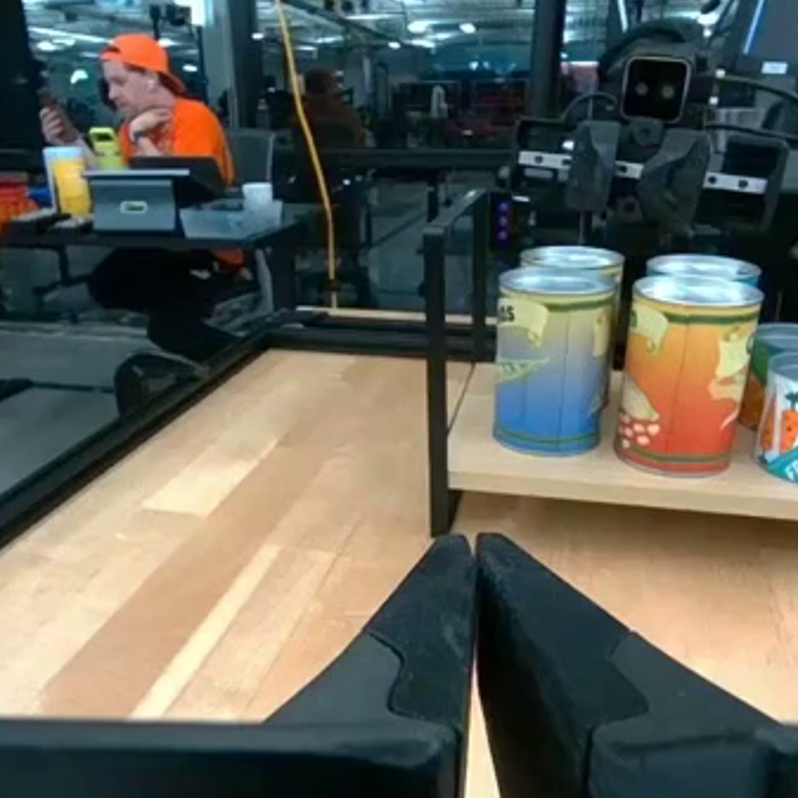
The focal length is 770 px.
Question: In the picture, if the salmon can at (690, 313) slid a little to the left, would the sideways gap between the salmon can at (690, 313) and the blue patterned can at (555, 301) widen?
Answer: No

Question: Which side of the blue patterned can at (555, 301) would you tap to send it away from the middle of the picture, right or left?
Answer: Left

